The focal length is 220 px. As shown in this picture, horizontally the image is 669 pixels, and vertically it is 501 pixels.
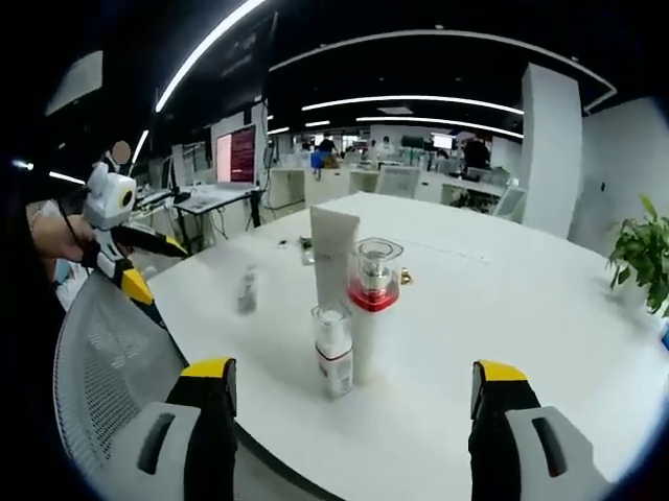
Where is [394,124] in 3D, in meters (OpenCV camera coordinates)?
(1.290, -3.767, 5.212)

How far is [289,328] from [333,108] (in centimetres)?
621.9

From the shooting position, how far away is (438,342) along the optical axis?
0.287 m

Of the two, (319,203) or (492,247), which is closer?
(492,247)

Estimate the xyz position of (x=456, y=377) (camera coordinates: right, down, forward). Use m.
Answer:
(0.139, 0.151, 0.230)

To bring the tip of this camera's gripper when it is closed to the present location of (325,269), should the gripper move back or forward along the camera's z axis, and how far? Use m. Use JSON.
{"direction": "forward", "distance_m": 0.088}

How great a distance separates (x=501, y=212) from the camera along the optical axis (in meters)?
1.544

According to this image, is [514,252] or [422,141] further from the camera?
[422,141]

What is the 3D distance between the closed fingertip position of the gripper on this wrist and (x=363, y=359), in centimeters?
9.8

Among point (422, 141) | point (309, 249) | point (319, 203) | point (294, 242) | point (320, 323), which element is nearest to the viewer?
point (320, 323)

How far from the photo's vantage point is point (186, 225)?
148.5 centimetres

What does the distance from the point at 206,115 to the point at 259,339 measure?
0.930m

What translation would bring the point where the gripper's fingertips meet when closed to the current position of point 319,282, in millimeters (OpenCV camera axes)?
(-41, -32, 101)

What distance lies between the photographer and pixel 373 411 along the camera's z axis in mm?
200

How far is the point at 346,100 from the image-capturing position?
452.4cm

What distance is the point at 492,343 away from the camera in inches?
10.64

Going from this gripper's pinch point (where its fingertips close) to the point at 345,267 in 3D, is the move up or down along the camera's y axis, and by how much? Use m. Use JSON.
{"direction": "up", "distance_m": 0.048}

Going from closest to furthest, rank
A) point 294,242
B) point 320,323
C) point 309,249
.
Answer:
1. point 320,323
2. point 309,249
3. point 294,242

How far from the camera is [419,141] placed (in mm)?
4994

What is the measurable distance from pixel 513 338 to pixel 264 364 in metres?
0.384

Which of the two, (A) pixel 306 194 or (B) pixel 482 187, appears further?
(A) pixel 306 194

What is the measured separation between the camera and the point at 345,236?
0.188 meters

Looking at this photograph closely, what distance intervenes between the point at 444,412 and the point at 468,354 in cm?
10.4

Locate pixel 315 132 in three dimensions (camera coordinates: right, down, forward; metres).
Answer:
(-0.906, -3.524, 5.292)

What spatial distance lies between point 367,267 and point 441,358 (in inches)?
7.53

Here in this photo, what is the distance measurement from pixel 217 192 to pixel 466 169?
4.087m

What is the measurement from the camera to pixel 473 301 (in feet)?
1.208
